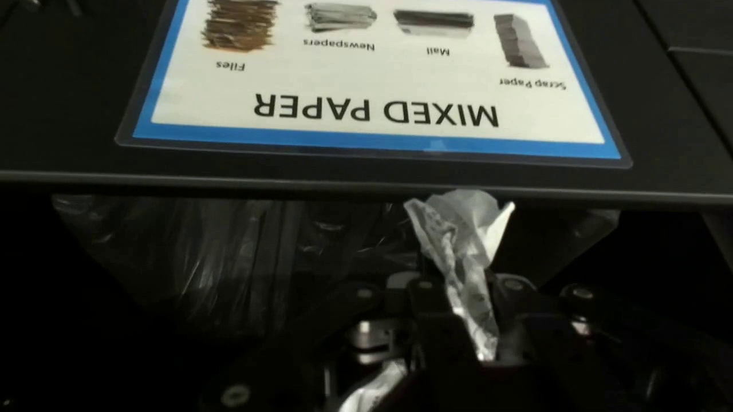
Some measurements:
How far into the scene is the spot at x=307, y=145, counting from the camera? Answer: roughly 23.4 cm
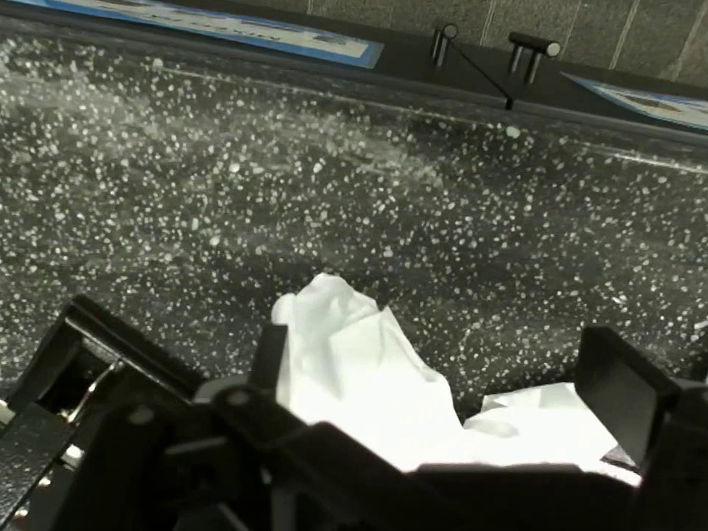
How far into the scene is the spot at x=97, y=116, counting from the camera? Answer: roughly 19.5 cm
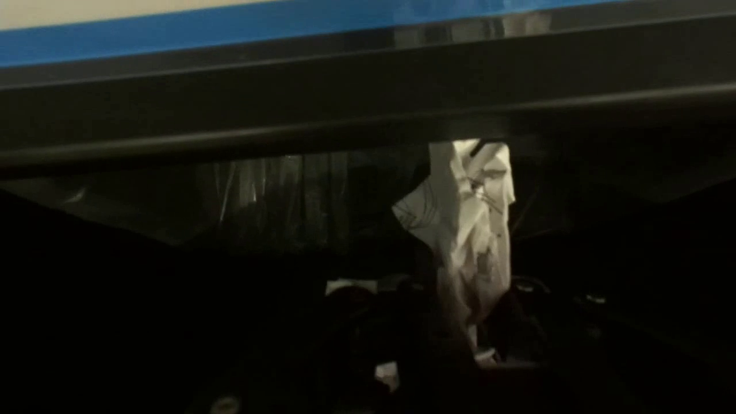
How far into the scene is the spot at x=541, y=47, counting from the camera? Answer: roughly 10.3 cm
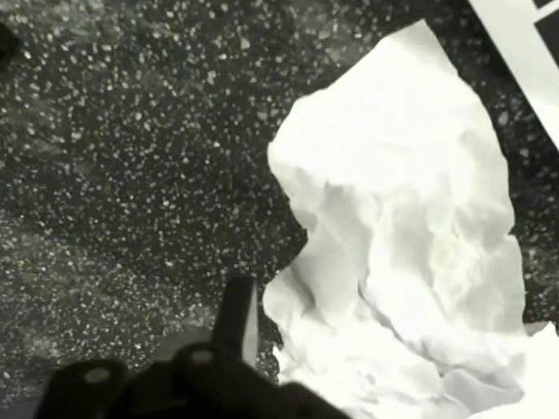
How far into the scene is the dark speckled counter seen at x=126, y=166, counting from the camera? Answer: roughly 24.5 cm
